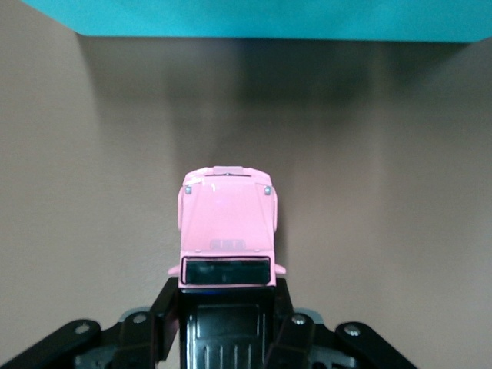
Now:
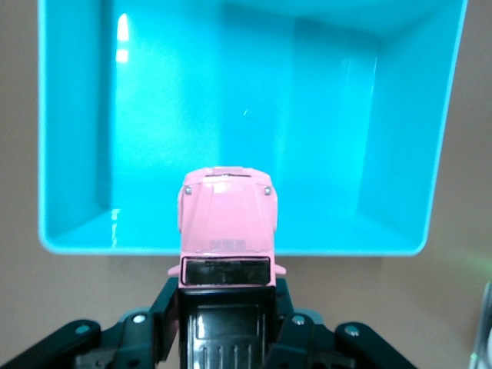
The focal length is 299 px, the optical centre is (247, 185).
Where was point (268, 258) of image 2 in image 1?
moved
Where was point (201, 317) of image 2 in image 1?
moved
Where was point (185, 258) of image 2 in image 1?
moved
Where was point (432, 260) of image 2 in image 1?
out of view
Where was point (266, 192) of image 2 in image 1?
moved
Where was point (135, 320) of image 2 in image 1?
on the gripper
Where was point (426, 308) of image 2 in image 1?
out of view
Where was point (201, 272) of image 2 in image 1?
moved
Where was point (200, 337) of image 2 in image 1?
moved
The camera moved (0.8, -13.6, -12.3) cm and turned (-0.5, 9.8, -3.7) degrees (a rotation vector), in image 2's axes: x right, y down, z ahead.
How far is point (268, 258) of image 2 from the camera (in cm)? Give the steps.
Match in image 1: it moved, so can't triangulate
Depth by eye ~ 14.5 cm
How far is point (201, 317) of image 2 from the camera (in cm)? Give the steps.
Match in image 1: it moved, so can't triangulate
Depth by eye ~ 13.1 cm
